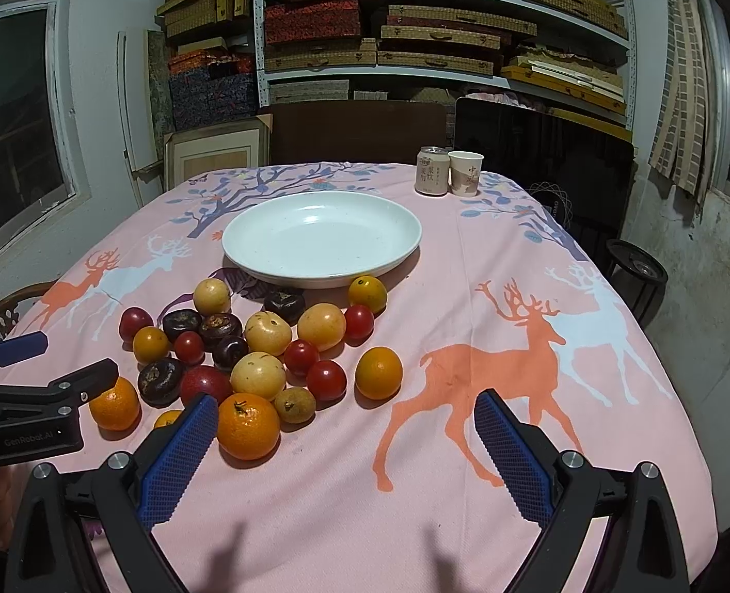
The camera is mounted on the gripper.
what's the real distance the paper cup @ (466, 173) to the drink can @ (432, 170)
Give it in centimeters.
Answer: About 6.9 centimeters.
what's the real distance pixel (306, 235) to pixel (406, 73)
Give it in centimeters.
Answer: About 121.2 centimeters.
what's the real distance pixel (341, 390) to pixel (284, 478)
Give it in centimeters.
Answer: About 7.6 centimeters.
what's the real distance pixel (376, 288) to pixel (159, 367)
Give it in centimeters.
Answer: About 21.0 centimeters.
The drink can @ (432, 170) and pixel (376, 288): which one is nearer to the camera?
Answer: Pixel (376, 288).
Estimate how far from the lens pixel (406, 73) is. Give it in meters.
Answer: About 1.173 meters.
